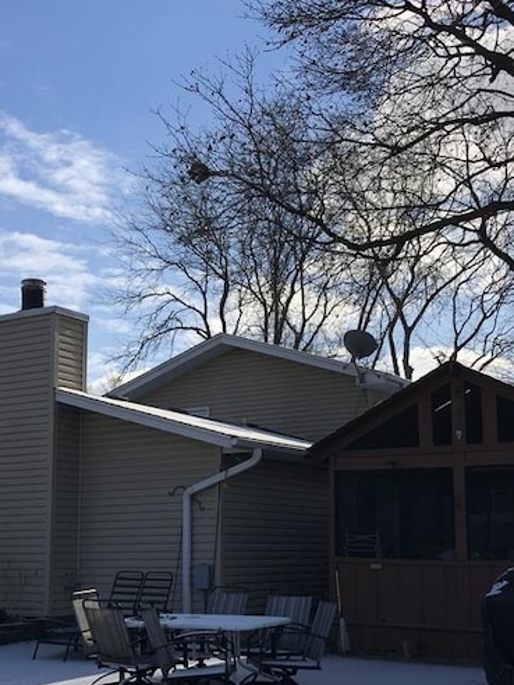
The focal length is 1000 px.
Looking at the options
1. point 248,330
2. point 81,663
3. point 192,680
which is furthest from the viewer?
point 248,330

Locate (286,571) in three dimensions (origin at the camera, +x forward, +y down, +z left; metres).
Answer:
(15.13, 3.53, -0.45)

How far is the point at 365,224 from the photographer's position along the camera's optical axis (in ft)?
50.8

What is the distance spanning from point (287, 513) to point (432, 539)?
366 centimetres

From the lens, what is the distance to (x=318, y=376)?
60.5 ft

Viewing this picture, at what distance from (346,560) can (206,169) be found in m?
6.35

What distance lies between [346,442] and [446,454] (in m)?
1.40

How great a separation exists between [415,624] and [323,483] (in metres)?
4.74

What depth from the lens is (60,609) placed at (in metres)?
14.3

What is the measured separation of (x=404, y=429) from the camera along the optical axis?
1255 cm

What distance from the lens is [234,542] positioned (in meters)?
13.9

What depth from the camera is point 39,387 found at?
48.8 ft

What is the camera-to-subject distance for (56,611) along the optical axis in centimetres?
1424

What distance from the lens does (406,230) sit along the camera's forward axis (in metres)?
15.1

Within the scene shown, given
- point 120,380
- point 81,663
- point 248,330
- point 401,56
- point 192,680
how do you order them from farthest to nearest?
point 120,380, point 248,330, point 401,56, point 81,663, point 192,680

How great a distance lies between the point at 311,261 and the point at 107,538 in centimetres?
561

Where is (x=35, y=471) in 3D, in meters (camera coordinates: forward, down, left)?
(14.64, 1.91, 3.29)

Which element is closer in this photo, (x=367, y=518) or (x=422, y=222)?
(x=367, y=518)

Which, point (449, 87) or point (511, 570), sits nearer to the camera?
point (511, 570)

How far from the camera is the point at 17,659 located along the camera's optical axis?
467 inches

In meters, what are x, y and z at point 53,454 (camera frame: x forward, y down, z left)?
(14.56, 1.65, 2.99)

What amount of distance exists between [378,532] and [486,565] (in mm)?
1506

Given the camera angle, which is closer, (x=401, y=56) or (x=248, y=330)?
(x=401, y=56)
